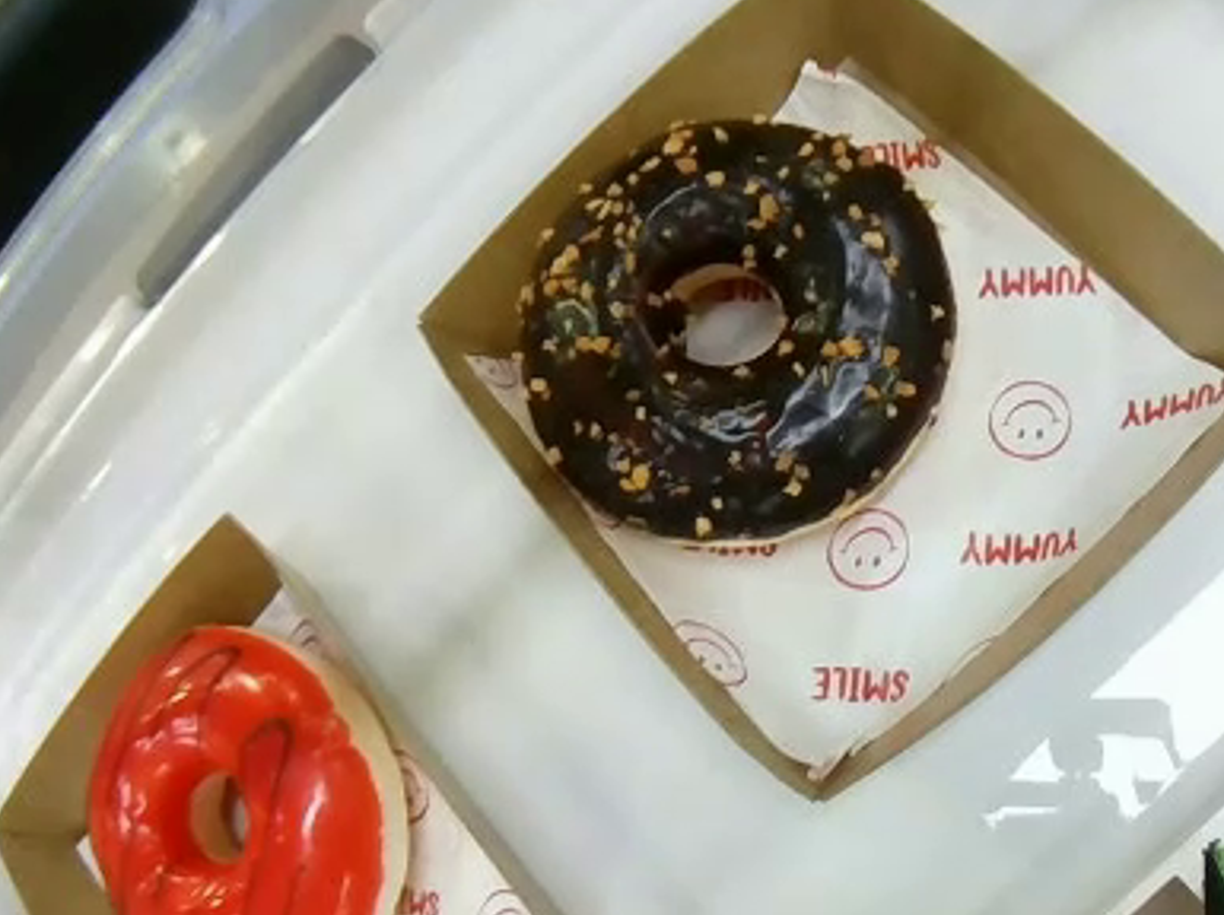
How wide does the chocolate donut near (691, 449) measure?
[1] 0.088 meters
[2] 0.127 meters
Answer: 1
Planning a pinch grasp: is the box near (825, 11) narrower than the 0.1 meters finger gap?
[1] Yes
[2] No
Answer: 2
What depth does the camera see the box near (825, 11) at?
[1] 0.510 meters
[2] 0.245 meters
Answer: 2
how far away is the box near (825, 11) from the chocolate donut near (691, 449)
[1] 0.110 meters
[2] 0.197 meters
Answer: 1
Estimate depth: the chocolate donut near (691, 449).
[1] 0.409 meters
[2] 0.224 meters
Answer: 2
